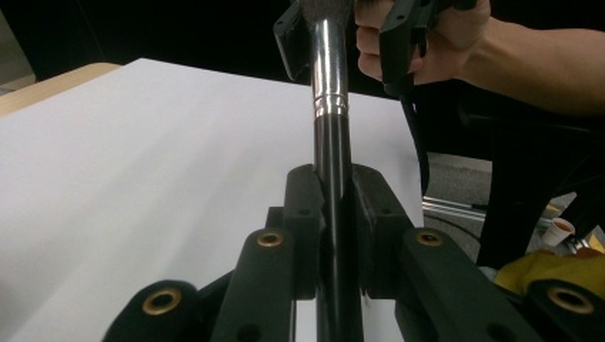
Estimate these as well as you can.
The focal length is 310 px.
**Estimate the distance between the camera and the spot at (x=480, y=195). Reply in plain English.**
Depth: 1410 mm.

**Estimate the distance between the camera and the spot at (x=226, y=158). Reply in plain English.**
Depth: 341 mm.

**Estimate the distance between the camera and the spot at (x=53, y=224). Reply in plain English.**
Depth: 248 mm.

**Estimate the distance between the camera and the spot at (x=156, y=70). Reply in plain English.**
Depth: 524 mm.

**Estimate the distance between the camera and the spot at (x=423, y=167). Reply in plain English.**
Depth: 361 mm.

